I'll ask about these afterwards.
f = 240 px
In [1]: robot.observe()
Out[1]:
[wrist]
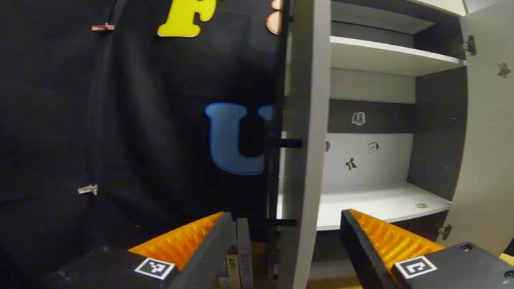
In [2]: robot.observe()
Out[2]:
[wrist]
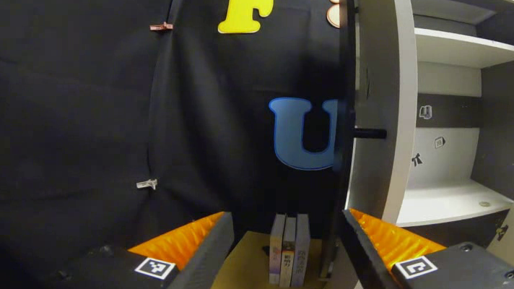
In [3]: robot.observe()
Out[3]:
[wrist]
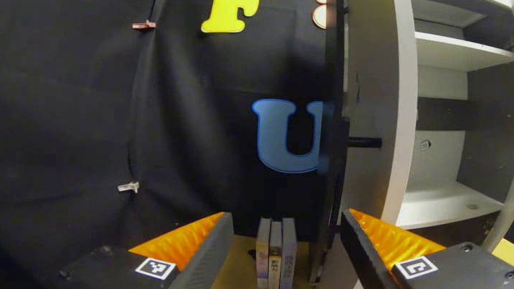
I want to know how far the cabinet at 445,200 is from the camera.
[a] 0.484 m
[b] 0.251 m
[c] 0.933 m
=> a
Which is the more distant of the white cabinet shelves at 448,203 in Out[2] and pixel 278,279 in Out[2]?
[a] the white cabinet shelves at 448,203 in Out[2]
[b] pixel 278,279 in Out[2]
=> b
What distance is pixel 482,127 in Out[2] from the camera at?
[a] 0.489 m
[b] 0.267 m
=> a
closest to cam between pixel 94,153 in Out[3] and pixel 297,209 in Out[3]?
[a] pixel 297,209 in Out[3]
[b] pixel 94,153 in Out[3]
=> b
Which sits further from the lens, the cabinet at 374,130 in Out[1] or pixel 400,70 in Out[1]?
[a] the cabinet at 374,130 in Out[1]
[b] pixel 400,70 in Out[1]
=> a
